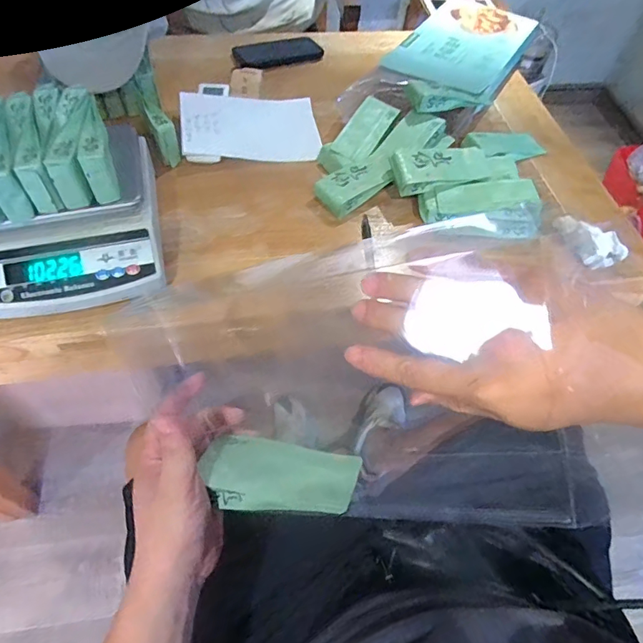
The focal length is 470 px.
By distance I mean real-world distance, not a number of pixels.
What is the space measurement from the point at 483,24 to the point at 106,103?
71.8 cm

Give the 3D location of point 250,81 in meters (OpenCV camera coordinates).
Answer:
(-0.120, -0.406, 0.789)

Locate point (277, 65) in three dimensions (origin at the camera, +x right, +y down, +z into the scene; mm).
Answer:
(-81, -472, 861)

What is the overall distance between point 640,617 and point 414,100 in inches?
50.36

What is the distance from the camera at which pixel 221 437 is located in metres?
0.391

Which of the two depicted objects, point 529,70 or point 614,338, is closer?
point 614,338

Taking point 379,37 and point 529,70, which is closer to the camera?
point 379,37

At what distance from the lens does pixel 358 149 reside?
0.684 m

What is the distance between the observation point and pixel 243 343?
0.567m

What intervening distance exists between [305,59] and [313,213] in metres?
0.419

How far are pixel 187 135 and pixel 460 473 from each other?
59.7 centimetres

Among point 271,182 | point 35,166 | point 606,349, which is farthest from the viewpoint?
point 271,182

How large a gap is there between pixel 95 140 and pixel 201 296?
19.8cm

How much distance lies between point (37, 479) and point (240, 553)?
81.3 cm

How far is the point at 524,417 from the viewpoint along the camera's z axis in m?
0.250

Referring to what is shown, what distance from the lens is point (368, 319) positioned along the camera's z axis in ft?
0.974

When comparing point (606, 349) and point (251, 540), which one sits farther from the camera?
point (251, 540)

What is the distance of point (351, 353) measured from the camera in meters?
0.300

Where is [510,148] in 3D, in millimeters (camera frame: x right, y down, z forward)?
(307, -282, 759)

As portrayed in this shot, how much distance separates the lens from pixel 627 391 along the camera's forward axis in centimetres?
23.6

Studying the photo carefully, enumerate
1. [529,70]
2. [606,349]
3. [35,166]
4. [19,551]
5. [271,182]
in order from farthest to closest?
1. [529,70]
2. [19,551]
3. [271,182]
4. [35,166]
5. [606,349]

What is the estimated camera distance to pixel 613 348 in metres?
0.237

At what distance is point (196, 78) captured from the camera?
83.7cm
